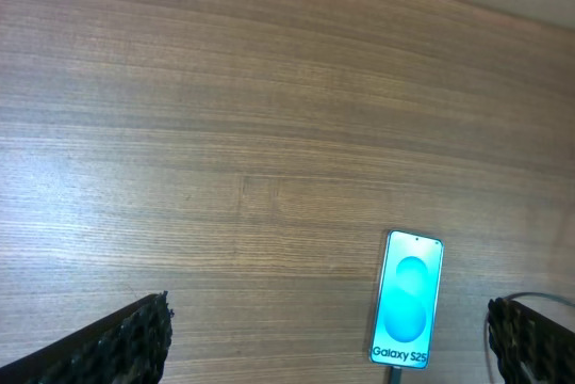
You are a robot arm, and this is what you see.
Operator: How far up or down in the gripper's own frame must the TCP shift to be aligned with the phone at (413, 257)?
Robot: Down: 17.1 cm.
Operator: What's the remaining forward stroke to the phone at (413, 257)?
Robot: About 25.6 cm.
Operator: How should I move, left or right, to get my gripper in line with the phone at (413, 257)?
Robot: Right.
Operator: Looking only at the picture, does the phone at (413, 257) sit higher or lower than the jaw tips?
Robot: Higher.
